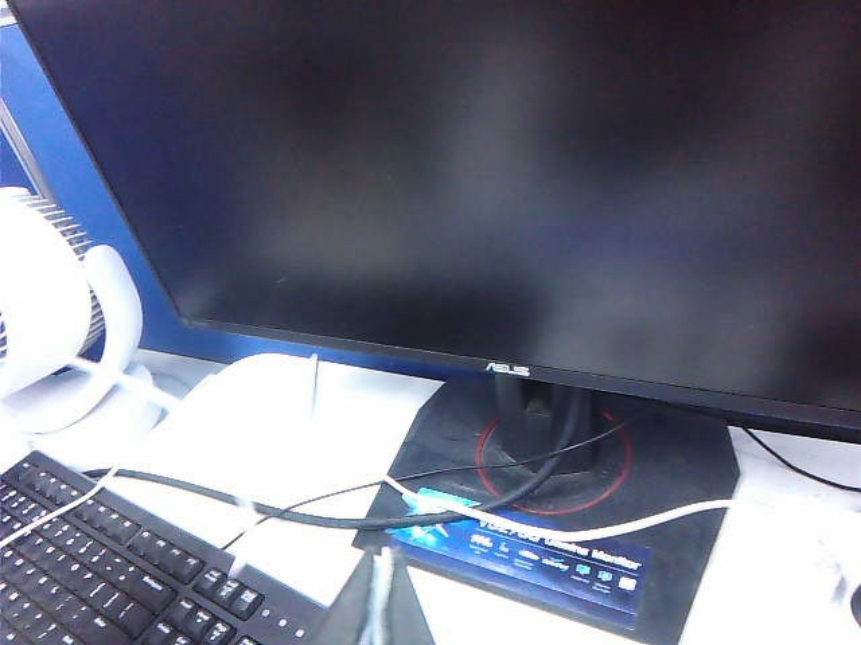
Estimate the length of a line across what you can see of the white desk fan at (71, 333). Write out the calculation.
Physical size ≈ 22.4 cm
Edges: (71, 217), (71, 423)
Size in pixels = 423 - 217 = 206 px
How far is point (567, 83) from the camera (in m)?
0.26
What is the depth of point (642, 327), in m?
0.33
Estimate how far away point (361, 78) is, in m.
0.30
